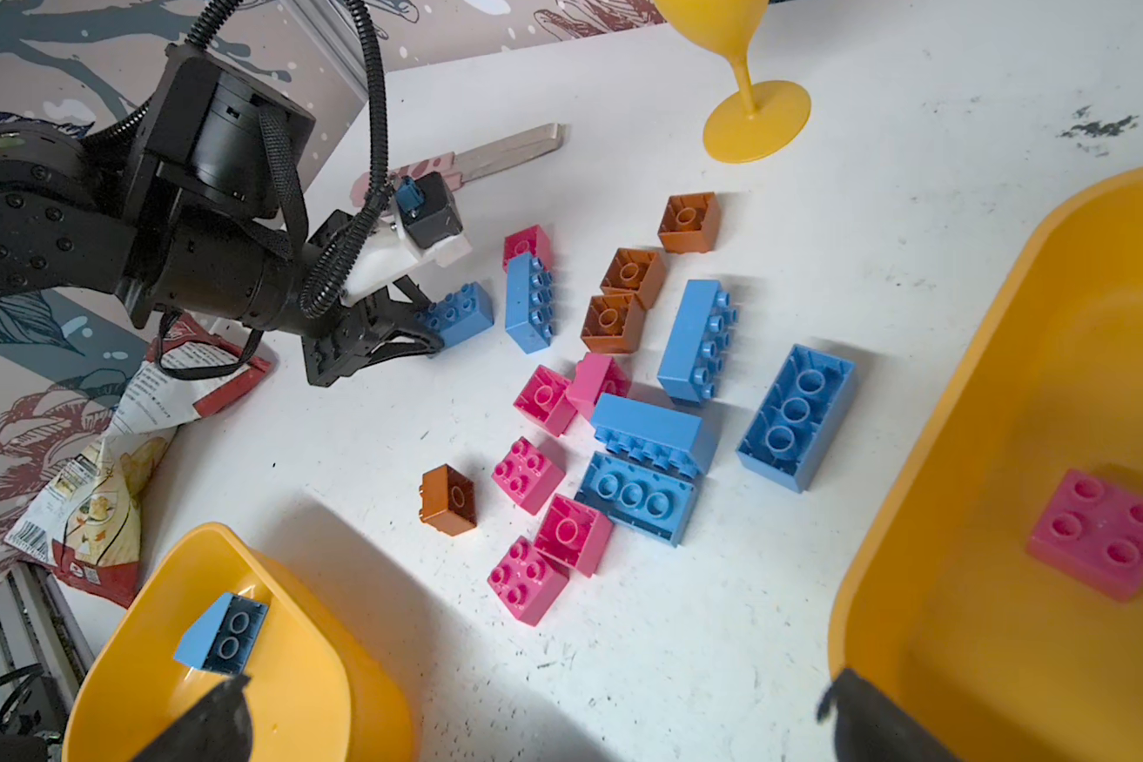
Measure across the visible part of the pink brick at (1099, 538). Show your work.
Actual size ≈ 3.5 cm
Endpoints: (1078, 579), (1125, 490)
Apparent size = √((1125 − 1078)² + (579 − 490)²) = 101 px
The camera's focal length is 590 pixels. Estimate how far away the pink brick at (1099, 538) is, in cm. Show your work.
Distance = focal length × actual size / apparent size = 590 × 3.5 / 101 = 20.4 cm
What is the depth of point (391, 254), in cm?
37.1
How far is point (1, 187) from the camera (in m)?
0.26
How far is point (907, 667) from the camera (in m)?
0.23
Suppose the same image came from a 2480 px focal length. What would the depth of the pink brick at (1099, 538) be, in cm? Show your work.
Distance = focal length × actual size / apparent size = 2480 × 3.5 / 101 = 85.9 cm
